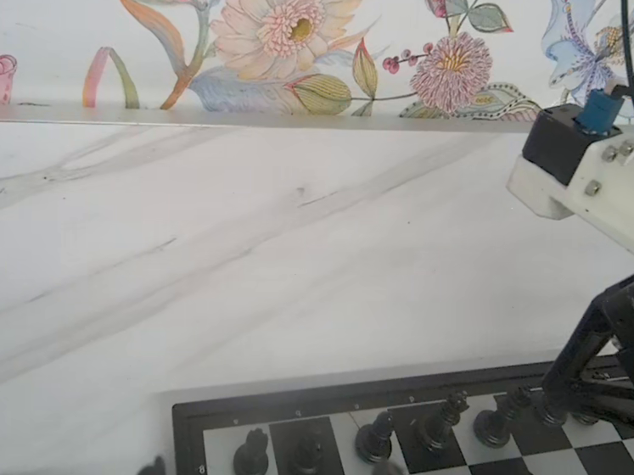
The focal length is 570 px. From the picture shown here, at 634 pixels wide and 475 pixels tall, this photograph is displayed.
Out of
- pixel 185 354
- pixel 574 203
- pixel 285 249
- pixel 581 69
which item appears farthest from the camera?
pixel 581 69

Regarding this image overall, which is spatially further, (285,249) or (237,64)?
(237,64)

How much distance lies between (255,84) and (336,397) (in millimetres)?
314

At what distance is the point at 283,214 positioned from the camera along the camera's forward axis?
460mm

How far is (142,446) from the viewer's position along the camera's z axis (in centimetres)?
32.1

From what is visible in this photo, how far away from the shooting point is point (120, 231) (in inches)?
16.15

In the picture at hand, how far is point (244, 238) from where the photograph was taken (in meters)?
0.434

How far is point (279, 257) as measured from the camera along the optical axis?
43.0 centimetres

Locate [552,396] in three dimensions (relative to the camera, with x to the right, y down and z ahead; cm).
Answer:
(12.6, 7.8, 33.3)

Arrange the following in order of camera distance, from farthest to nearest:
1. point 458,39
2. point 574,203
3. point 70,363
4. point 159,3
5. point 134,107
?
point 458,39, point 134,107, point 159,3, point 70,363, point 574,203

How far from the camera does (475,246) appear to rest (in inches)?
19.19

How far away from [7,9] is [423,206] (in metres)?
0.383

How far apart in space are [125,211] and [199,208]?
0.057 metres

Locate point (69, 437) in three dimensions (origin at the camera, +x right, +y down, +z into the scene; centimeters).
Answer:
(-13.6, 10.1, 31.4)

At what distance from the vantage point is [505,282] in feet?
1.537

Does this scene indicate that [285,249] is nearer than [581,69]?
Yes

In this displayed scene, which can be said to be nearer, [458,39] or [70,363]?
[70,363]

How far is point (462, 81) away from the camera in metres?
0.617

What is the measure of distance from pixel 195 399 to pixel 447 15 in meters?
0.414

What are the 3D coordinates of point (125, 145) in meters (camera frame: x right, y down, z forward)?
(-0.164, -0.074, 0.467)

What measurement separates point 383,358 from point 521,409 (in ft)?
0.283

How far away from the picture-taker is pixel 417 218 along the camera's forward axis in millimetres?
493

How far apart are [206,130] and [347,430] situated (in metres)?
0.280
